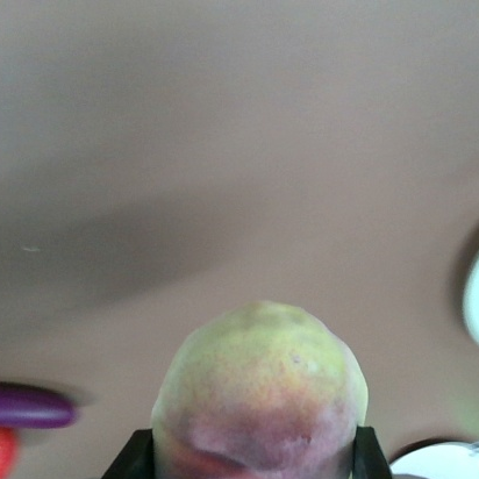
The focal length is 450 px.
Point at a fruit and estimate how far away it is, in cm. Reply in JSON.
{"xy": [259, 412], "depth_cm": 12.8}
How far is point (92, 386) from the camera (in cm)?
49.0
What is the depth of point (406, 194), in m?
0.395
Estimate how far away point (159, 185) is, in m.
0.365
